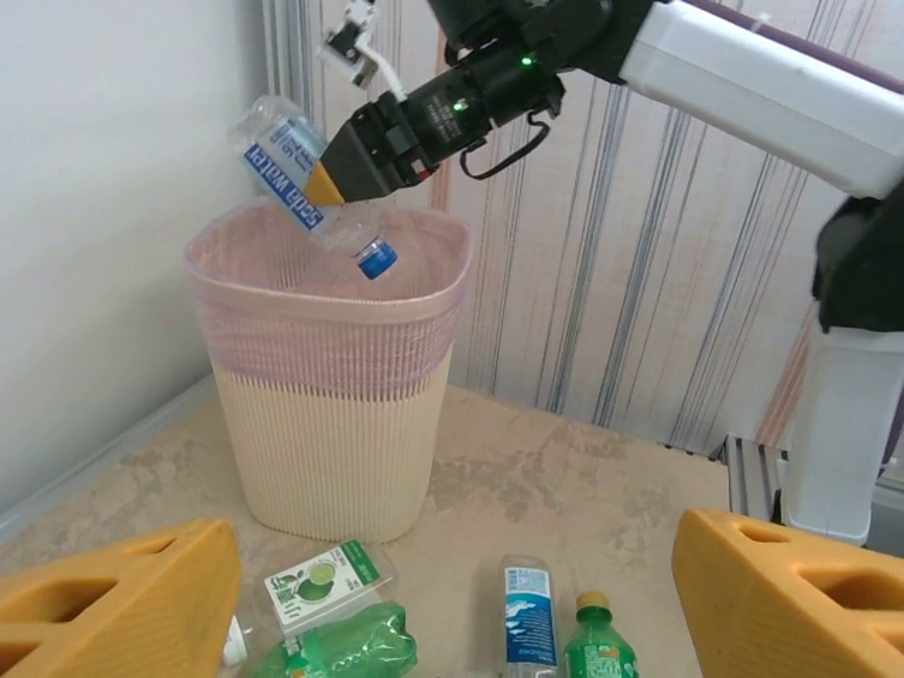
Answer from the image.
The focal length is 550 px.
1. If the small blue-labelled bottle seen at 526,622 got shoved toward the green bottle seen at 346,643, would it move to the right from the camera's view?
no
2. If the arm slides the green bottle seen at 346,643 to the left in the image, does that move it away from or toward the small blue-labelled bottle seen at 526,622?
away from
